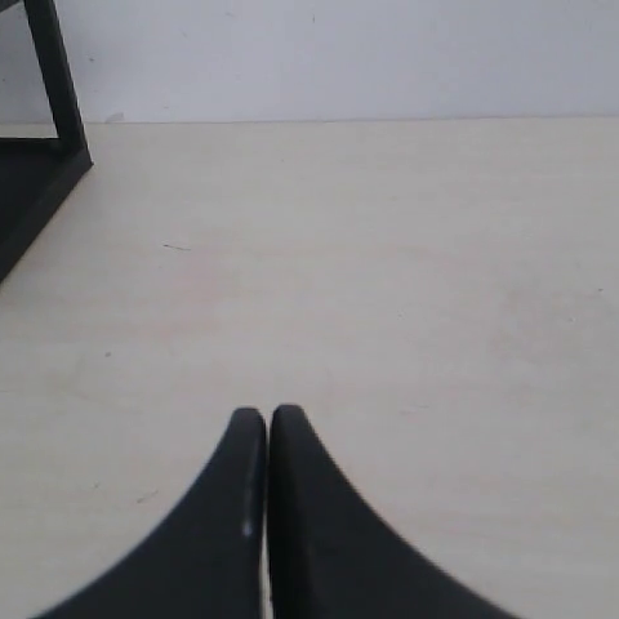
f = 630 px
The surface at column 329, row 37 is 8.4 centimeters above the table.
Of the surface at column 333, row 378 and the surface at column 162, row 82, the surface at column 333, row 378 is lower.
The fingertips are 16.7 centimeters off the table.
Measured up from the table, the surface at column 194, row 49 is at 7.4 centimeters.
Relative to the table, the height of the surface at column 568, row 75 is 4.3 centimeters.
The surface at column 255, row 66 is 5.8 centimeters above the table.
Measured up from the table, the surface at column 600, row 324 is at 0.0 centimeters.
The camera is 26.5 centimeters above the table.
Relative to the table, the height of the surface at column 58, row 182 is 1.6 centimeters.
